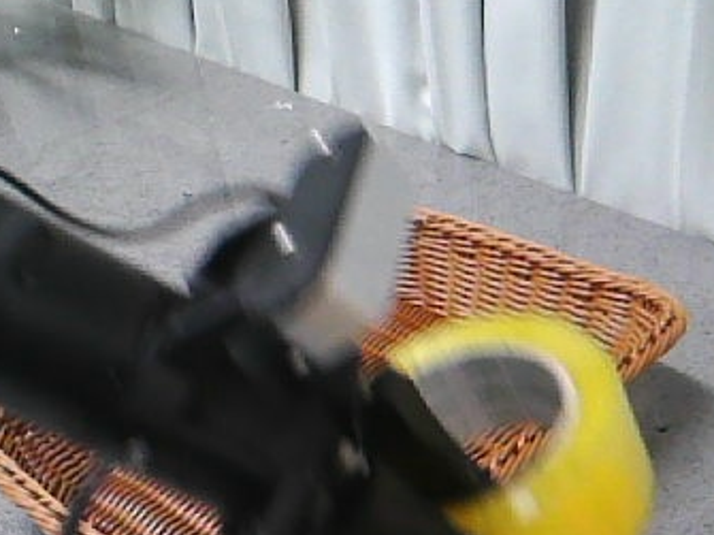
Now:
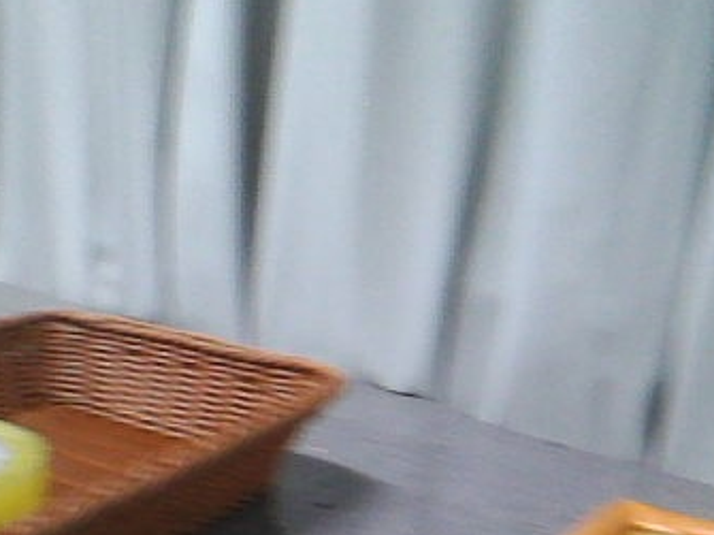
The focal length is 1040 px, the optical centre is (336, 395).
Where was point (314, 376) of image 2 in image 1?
[653, 306]
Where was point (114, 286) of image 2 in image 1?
[431, 113]
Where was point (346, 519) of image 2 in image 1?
[683, 448]
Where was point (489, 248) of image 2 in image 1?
out of view
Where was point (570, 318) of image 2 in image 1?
out of view
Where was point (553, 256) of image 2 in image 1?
out of view
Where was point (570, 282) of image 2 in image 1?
out of view
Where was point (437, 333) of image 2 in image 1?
out of view
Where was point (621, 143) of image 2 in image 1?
out of view
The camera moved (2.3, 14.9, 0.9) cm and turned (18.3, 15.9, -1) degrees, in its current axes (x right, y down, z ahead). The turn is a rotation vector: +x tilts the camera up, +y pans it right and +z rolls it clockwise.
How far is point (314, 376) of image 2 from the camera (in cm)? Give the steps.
Match in image 1: (653, 306)
Lens distortion: small
Without the rotation = (653, 306) rotated by (-18.3, -15.9, 1) degrees = (355, 645)
Parallax in y = 645 - 376 = 269 px
Pixels from centre = 645 - 395 = 250 px
Depth = (focal length * move down - pixels from centre * move ahead) / parallax = (1040 * 14.9 - 250 * 0.9) / 269 = (15496 - 225) / 269 = 15271 / 269 = 56.8 cm
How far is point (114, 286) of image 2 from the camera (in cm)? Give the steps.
Match in image 1: (431, 113)
Lens distortion: small
Without the rotation = (431, 113) rotated by (-18.3, -15.9, 1) degrees = (141, 452)
Parallax in y = 452 - 286 = 166 px
Pixels from centre = 452 - 395 = 57 px
Depth = (focal length * move down - pixels from centre * move ahead) / parallax = (1040 * 14.9 - 57 * 0.9) / 166 = (15496 - 51.3) / 166 = 15444.7 / 166 = 93.0 cm
